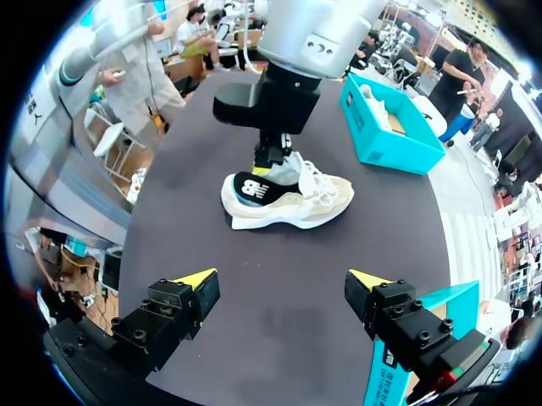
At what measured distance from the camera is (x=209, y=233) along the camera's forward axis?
370mm

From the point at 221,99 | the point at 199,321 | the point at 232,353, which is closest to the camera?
the point at 199,321

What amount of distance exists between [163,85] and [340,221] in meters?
1.157

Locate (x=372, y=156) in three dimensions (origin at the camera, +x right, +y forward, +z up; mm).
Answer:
(259, 458, 151)

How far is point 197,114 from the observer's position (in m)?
0.537

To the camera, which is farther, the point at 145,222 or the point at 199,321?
the point at 145,222

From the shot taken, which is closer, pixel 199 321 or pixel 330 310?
pixel 199 321

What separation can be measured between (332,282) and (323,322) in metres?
0.090

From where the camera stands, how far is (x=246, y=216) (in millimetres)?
334

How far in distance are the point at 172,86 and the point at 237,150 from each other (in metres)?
0.852

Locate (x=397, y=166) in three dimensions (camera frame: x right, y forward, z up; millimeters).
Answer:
(371, 481, 135)

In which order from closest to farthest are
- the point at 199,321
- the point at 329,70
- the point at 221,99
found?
the point at 199,321 → the point at 329,70 → the point at 221,99

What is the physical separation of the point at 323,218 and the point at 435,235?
412 millimetres

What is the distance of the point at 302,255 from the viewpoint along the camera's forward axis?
369mm

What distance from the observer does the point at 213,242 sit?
14.30 inches

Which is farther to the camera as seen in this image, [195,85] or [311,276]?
[195,85]

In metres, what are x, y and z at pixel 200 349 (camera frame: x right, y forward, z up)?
(-0.176, 0.259, -0.302)

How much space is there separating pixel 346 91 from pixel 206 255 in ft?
2.362

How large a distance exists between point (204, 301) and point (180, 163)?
1.547 ft

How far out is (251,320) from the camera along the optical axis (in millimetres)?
304

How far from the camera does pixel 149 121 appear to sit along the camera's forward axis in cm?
77.9

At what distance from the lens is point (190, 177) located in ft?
1.396

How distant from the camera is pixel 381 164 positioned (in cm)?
48.7
